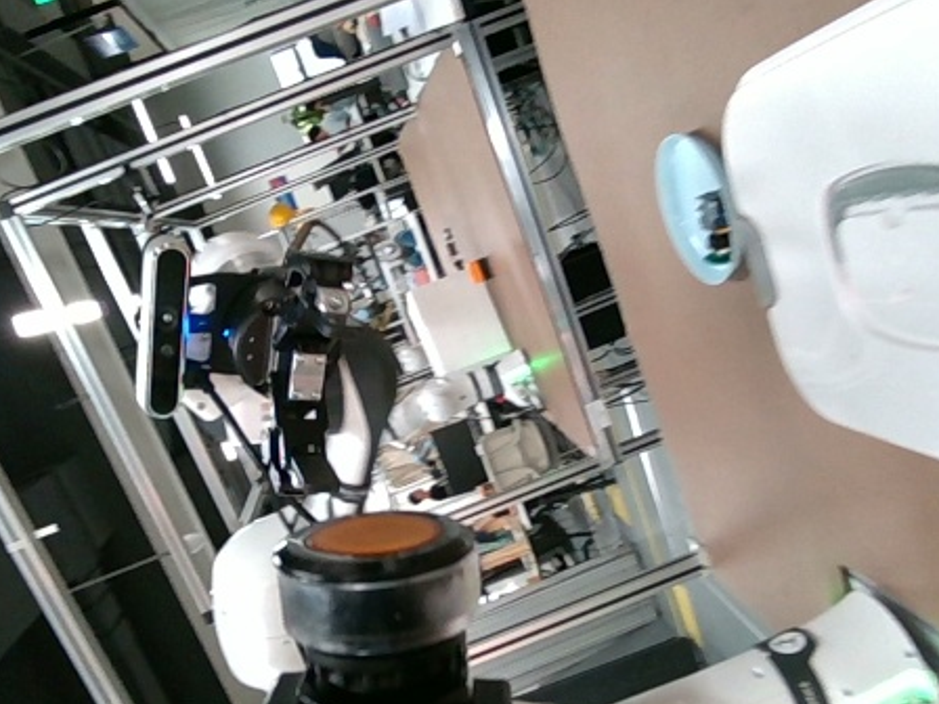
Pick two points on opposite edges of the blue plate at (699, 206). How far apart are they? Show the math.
True span ~ 18.2 cm
Opposite edges: (678, 135), (715, 284)
Span in pixels = sqrt((715 - 678)**2 + (284 - 135)**2) = 154 px
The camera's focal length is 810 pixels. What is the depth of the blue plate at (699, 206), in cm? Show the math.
Distance = focal length * true span / span in pixels = 810 * 18.2 / 154 = 95.7 cm
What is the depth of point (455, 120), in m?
2.505
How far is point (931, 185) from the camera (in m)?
0.369
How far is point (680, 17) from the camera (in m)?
0.870
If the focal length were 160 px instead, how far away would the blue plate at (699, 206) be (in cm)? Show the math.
Distance = focal length * true span / span in pixels = 160 * 18.2 / 154 = 18.9 cm
